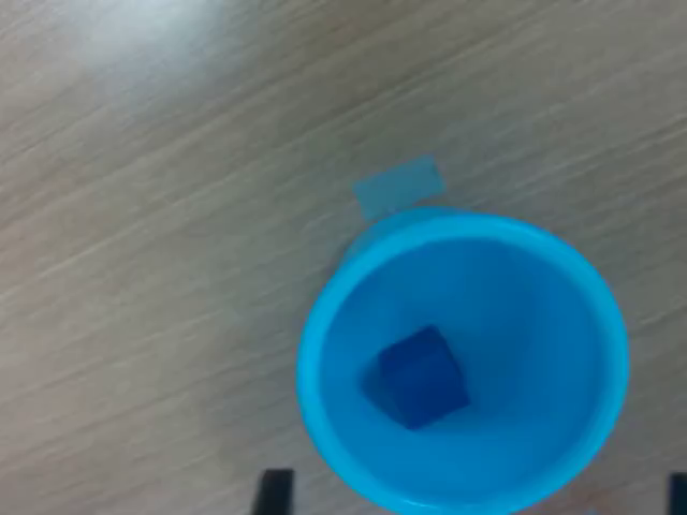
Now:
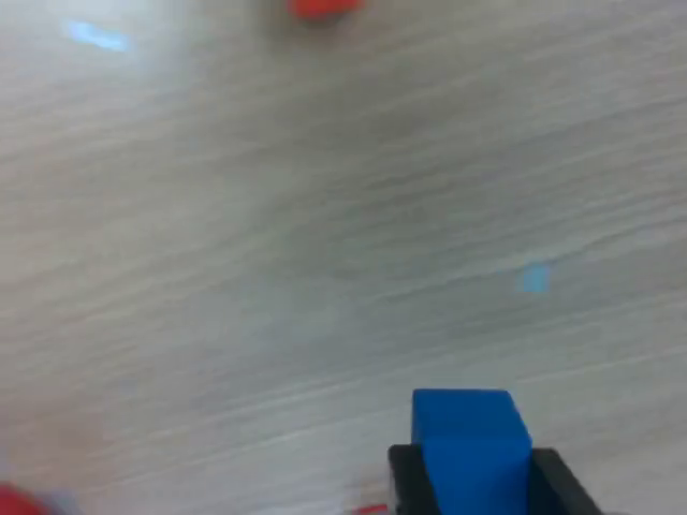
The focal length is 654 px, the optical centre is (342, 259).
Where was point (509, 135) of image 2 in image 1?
out of view
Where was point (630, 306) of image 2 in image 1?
out of view
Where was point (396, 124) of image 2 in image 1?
out of view
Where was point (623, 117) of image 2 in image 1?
out of view
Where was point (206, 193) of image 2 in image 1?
out of view
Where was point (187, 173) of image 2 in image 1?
out of view
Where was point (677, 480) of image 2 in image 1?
out of view
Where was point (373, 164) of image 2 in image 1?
out of view
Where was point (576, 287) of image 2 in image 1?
out of view
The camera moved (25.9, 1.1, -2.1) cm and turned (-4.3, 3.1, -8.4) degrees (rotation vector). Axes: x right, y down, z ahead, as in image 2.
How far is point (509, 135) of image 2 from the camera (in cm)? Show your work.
Same point in image 1: out of view, so can't triangulate
Depth by eye ≈ 28.2 cm
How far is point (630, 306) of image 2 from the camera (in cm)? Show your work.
Same point in image 1: out of view, so can't triangulate
Depth by eye ≈ 31.2 cm
